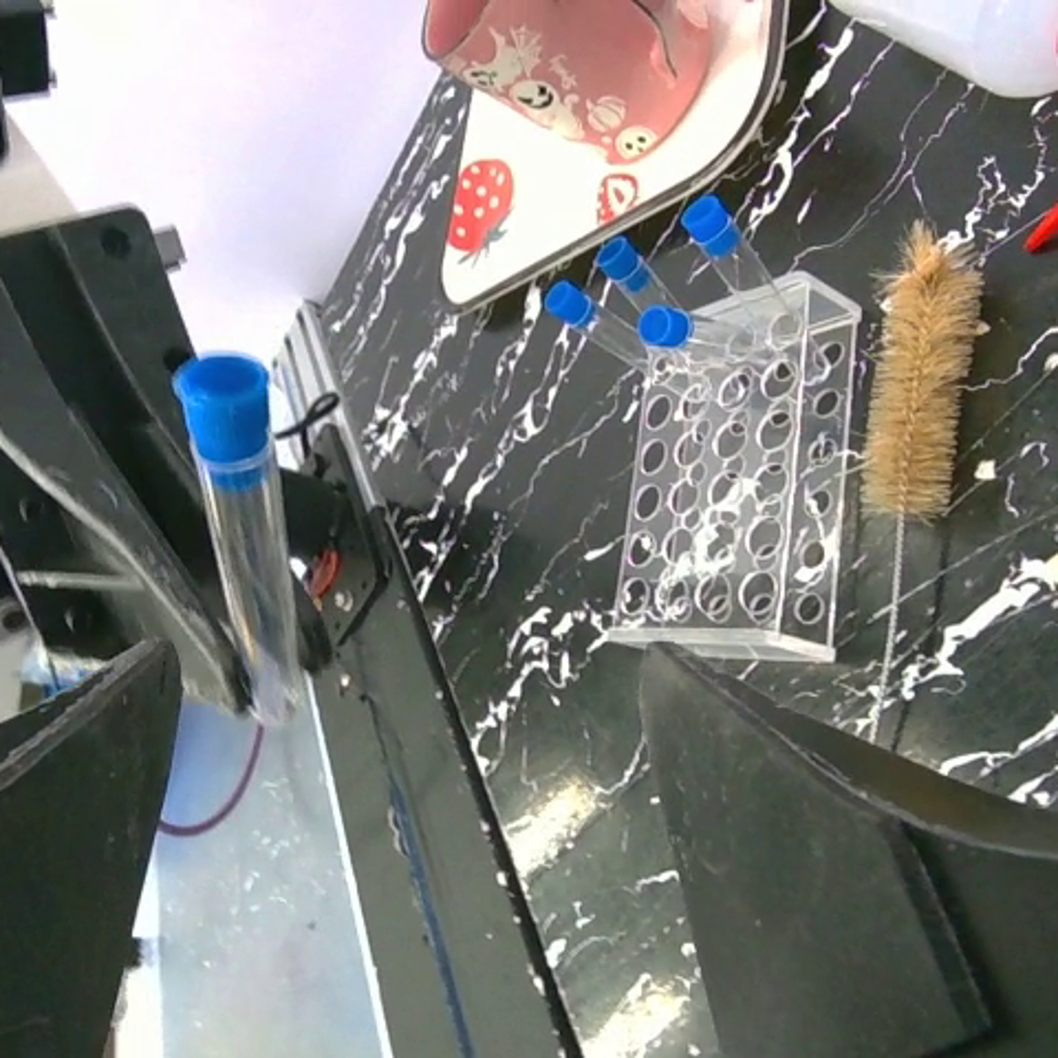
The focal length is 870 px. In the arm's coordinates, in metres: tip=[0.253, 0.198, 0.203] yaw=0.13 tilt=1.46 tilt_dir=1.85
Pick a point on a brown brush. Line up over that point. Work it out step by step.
Brown brush: at (935, 287)
Spot straight below the gripper: (969, 790)
Error right in the picture ≈ 0.047 m (as if seen from straight overhead; perspective puts the point's pixel left of the landing spot)
Error up in the picture ≈ 0.144 m
Picture right, in the arm's axes = (cos(yaw), sin(yaw)) = (cos(0.13), sin(0.13)) = (0.992, 0.130)
Picture up, in the arm's axes = (-sin(yaw), cos(yaw)) = (-0.130, 0.992)
Move = error right · picture right + error up · picture up = 0.047 · (0.992, 0.130) + 0.144 · (-0.130, 0.992) = (0.028, 0.149) m
Goal = tip + move = (0.253, 0.198) + (0.028, 0.149) = (0.281, 0.347) m
Length of the move = √(0.028² + 0.149²) = 0.152 m
Lined up already (within 0.02 m)? 0.152 ≥ 0.02, so no
